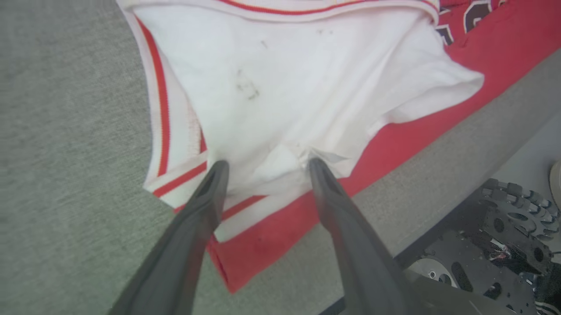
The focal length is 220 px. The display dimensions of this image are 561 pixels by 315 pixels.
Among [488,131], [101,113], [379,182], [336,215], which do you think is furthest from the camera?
[488,131]

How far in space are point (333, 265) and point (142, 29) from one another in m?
0.156

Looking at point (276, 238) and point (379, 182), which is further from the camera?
point (379, 182)

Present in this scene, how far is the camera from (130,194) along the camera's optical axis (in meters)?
0.097

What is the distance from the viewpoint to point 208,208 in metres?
0.077

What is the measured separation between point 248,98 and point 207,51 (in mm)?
29

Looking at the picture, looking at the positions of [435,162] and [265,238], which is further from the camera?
[435,162]

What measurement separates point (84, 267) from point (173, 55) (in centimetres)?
10.2

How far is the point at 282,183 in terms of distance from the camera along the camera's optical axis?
0.356 feet

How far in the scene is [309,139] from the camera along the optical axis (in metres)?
0.110

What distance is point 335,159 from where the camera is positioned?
11.4 centimetres

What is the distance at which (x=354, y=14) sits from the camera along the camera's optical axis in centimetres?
11.6

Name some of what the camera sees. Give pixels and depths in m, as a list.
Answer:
- white sleeve [307, 78]: 0.110 m

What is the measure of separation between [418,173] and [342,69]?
86 millimetres

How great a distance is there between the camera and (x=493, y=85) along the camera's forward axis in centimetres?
15.9

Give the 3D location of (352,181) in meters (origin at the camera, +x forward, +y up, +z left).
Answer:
(0.126, -0.019, -0.042)

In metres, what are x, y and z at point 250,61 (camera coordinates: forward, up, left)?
(0.105, 0.043, 0.015)

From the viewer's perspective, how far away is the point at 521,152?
0.167 meters
